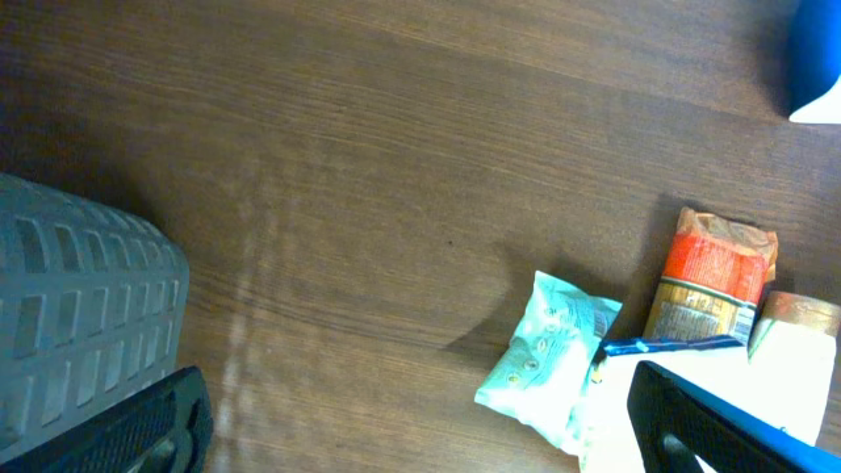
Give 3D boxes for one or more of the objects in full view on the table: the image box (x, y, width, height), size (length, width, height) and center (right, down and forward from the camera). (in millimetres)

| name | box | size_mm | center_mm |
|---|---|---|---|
| blue and white object | [474, 272, 148, 181] | [123, 85, 57] | [106, 98, 349] |

